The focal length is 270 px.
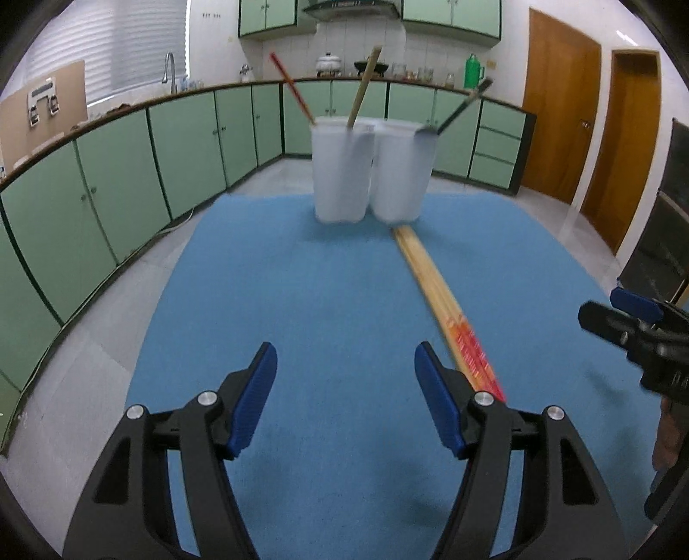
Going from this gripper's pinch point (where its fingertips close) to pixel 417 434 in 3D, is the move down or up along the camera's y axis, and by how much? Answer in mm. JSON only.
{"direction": "down", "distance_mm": 59}

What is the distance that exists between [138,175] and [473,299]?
57.10 inches

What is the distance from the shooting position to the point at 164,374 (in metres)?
0.159

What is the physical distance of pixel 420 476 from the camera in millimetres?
118

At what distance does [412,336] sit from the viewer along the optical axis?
0.648ft

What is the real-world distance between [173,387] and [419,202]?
330 mm

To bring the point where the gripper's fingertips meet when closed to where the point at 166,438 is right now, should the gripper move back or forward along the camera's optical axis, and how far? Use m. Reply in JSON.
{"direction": "back", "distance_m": 0.074}

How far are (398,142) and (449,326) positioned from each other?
0.645ft

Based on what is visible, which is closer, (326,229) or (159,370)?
(159,370)

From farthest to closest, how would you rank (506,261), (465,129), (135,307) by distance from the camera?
1. (465,129)
2. (135,307)
3. (506,261)

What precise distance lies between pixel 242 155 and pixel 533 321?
6.509 ft

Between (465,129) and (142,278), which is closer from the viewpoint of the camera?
(142,278)

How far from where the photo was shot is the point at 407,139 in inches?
9.91

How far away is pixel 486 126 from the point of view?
156.0 cm

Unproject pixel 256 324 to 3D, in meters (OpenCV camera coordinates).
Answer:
(-0.073, 0.034, 0.202)

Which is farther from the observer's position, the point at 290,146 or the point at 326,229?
the point at 290,146

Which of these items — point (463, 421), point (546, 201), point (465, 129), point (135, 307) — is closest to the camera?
point (463, 421)

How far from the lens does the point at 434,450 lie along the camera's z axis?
130 millimetres

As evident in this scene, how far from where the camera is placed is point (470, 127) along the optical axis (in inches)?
63.94

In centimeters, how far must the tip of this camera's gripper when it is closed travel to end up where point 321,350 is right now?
6.0

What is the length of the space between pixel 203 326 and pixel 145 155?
4.353 feet

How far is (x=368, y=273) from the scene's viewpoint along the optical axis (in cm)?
25.2

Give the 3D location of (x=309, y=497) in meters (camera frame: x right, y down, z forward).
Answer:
(-0.021, 0.119, 0.109)

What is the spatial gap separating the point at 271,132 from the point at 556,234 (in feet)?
7.902

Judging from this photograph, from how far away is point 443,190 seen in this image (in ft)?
5.800

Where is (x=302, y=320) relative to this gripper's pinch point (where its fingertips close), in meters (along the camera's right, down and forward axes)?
(-0.034, -0.004, 0.077)

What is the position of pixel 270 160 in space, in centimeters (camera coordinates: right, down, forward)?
(-66.7, -107.2, 208.5)
